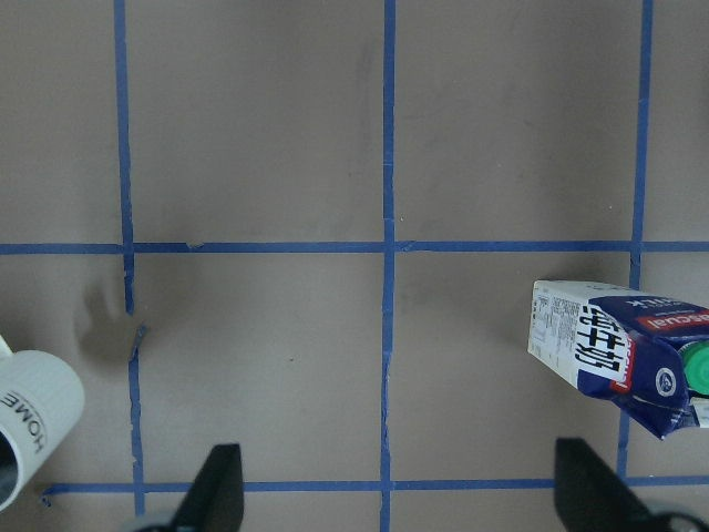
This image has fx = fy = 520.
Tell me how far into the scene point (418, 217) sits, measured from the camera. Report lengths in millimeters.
I'd estimate 485 millimeters.
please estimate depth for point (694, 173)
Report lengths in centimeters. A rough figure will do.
49 centimeters.
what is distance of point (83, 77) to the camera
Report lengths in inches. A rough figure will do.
Point (83, 77) sits about 18 inches away.
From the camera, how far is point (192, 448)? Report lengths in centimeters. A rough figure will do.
About 50 centimeters from the camera.
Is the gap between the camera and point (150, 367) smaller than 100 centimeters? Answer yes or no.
yes
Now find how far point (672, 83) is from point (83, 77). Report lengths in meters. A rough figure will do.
It comes to 0.54 meters.
